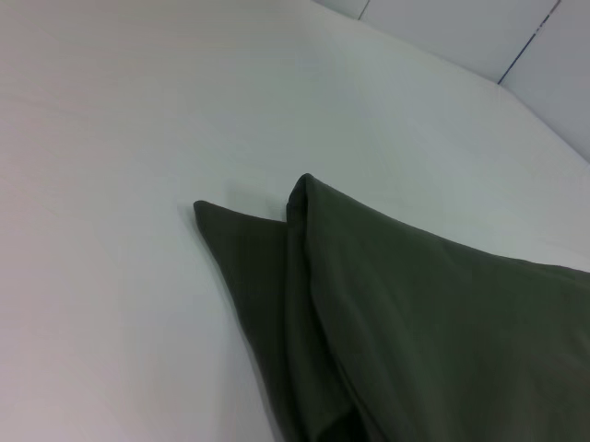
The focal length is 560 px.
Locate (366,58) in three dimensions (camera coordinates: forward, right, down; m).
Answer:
(0.809, 0.111, -0.240)

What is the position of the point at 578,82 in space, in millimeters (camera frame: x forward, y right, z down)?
(1067, 544, -269)

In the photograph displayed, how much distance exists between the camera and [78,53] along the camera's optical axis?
0.41 meters

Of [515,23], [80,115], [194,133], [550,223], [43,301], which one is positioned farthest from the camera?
[515,23]

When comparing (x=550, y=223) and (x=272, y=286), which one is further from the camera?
(x=550, y=223)

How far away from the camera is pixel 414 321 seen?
33.3 cm

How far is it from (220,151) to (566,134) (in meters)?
0.89

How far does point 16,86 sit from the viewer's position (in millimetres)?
336

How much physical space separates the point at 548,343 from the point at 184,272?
0.865ft

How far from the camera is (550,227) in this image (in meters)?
0.62

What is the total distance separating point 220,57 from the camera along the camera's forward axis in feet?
1.76

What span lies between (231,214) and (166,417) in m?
0.15

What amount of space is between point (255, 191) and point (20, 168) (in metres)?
0.14

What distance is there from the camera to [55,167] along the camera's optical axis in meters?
0.30

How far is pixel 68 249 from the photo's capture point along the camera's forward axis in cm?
25.5

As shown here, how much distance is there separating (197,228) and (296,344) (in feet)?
0.29

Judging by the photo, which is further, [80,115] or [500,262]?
[500,262]

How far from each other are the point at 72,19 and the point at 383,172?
28.8 cm

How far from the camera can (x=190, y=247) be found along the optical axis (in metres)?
0.30

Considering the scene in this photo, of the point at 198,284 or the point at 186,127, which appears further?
the point at 186,127

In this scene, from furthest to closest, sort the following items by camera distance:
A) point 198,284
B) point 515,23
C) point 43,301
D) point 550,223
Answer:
point 515,23, point 550,223, point 198,284, point 43,301

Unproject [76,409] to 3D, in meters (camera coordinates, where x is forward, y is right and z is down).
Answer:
(0.198, -0.074, 0.065)

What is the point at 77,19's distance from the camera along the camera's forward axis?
1.474ft
